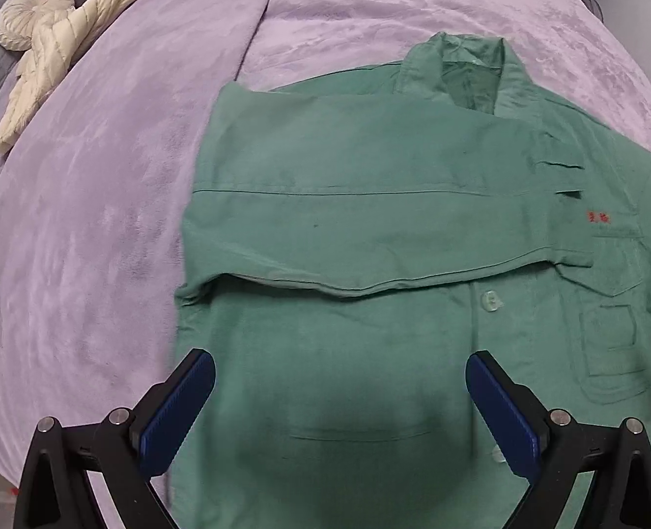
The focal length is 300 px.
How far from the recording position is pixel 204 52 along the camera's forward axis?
0.976 ft

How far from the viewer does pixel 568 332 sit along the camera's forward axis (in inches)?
7.30

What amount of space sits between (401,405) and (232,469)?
5.09 inches

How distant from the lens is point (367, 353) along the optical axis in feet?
0.65

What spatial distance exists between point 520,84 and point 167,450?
41.4 cm

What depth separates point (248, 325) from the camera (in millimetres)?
209

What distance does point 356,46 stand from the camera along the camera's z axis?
0.963 ft

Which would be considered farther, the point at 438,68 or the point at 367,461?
the point at 438,68

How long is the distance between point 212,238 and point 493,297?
222mm

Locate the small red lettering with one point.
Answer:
[602,216]

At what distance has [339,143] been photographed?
0.25 meters

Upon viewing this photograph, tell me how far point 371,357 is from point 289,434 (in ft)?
0.26

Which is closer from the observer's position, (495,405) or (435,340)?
(495,405)

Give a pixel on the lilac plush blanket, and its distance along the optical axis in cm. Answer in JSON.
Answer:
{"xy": [91, 205], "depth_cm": 24.1}

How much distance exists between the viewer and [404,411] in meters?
0.18

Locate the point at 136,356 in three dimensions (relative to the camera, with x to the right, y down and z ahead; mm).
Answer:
(-154, 74, 203)

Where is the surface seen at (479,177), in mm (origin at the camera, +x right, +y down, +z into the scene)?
(135, -77, 235)

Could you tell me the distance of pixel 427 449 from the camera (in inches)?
6.68

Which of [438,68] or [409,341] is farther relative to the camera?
[438,68]

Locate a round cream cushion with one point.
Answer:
(34, 16)
